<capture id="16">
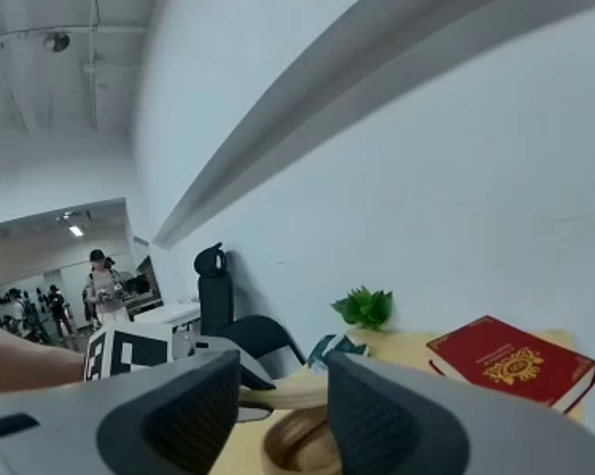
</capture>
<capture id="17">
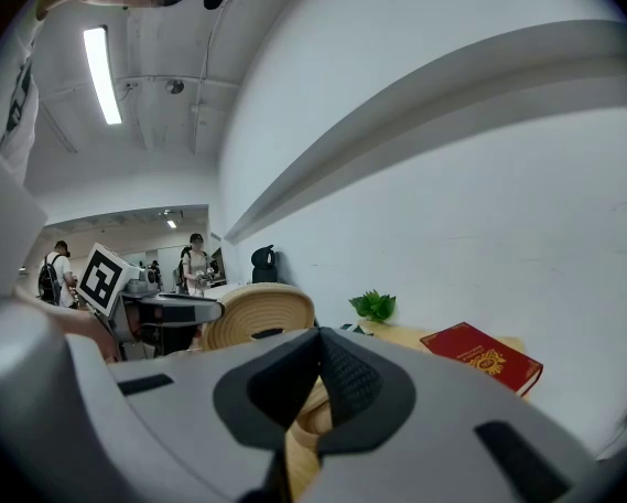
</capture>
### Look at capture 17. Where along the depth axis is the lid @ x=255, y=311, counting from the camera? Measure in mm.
~265 mm.

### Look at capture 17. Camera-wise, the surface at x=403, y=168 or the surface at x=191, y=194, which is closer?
The surface at x=403, y=168.

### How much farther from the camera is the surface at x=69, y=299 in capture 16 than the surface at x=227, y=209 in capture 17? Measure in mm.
1808 mm.

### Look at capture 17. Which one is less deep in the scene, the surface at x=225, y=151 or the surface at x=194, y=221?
The surface at x=225, y=151.

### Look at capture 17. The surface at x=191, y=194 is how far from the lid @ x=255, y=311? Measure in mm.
~3494 mm.

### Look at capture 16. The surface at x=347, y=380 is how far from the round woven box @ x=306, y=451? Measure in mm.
~388 mm.

